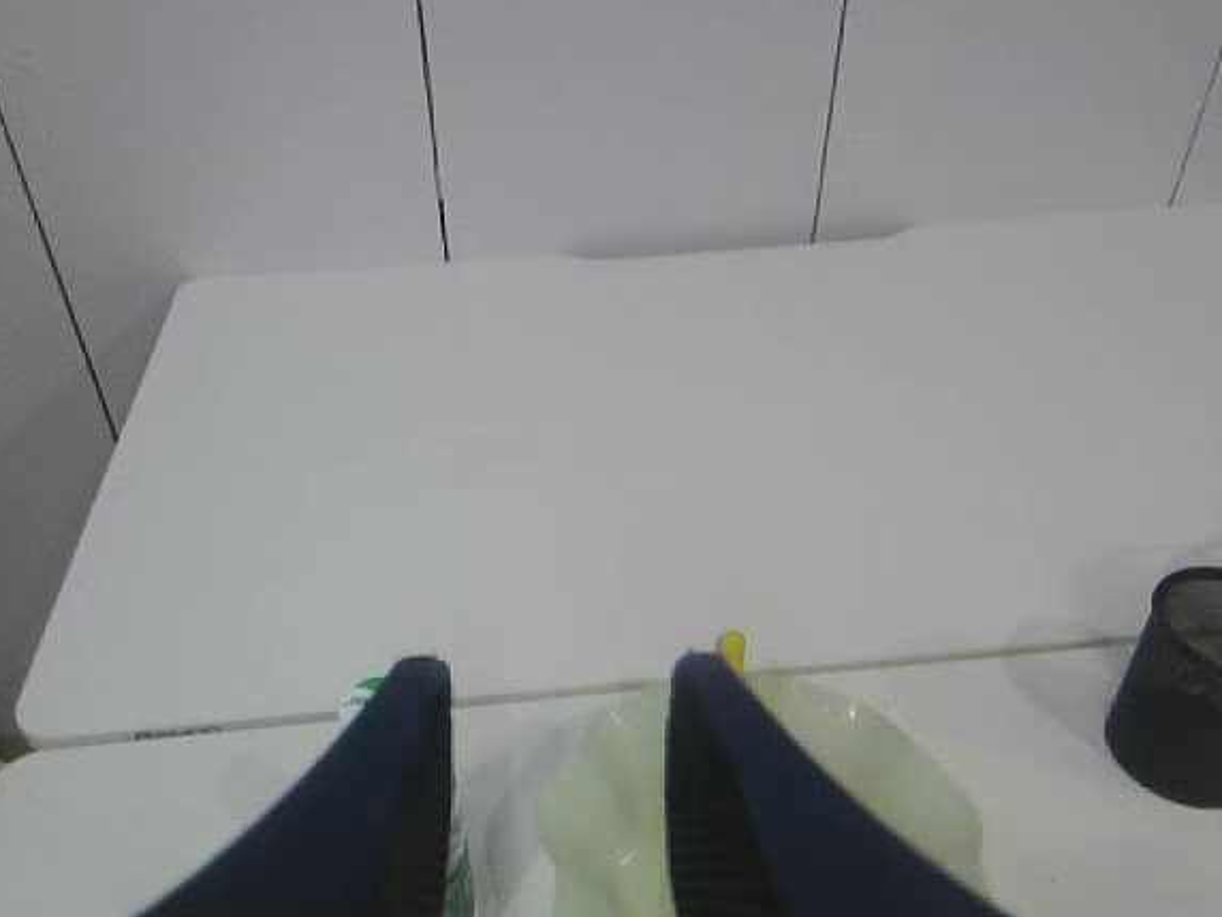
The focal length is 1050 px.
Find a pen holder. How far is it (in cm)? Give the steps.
Position in the image: (1163, 729)
Opposite edges: (1163, 580), (1163, 796)
Span in pixels = 796 - 580 = 216 px
Physical span ≈ 12.1 cm
Depth = focal length × physical span / span in pixels = 1050 × 12.1 / 216 = 58.8 cm
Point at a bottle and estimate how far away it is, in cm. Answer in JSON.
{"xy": [460, 905], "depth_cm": 49.7}
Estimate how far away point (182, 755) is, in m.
0.63
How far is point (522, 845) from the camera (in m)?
0.58
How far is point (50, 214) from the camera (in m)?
1.04
